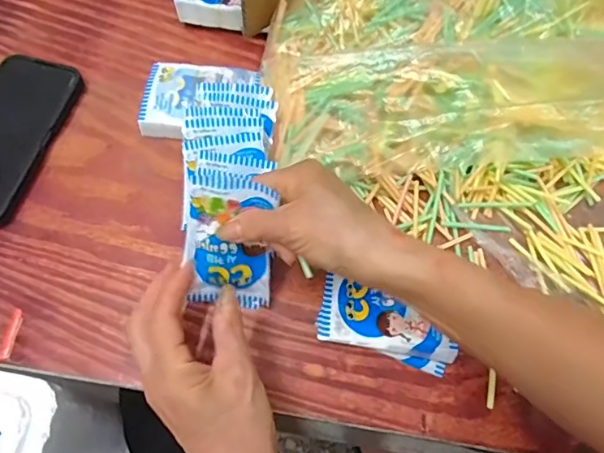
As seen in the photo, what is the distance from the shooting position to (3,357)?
0.373 meters

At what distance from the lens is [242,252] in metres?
0.370

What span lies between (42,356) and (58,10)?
0.360 metres

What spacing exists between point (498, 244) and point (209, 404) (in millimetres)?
268

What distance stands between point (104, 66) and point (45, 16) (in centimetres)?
9.7

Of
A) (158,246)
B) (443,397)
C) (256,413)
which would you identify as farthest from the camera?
(158,246)

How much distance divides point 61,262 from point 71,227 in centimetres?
3.1

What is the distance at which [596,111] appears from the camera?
353 millimetres

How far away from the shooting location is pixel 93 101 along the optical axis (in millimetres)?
469

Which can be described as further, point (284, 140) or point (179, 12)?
point (179, 12)

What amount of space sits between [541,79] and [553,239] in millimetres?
134

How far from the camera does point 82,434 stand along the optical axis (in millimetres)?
404

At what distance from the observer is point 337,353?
0.383 m

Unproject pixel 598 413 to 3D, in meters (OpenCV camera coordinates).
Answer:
(0.161, 0.101, 0.267)

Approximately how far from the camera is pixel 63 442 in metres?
0.371

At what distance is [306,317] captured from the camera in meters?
0.394

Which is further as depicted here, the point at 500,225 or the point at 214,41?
the point at 214,41

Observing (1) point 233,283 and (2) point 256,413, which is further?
(1) point 233,283

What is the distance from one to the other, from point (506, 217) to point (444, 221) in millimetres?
55

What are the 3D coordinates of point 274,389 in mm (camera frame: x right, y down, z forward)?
(-20, 122, 371)

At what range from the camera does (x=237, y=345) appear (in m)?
0.305

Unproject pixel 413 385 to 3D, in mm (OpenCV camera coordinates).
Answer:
(85, 120, 375)

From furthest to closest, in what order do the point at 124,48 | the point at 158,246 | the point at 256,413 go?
the point at 124,48
the point at 158,246
the point at 256,413
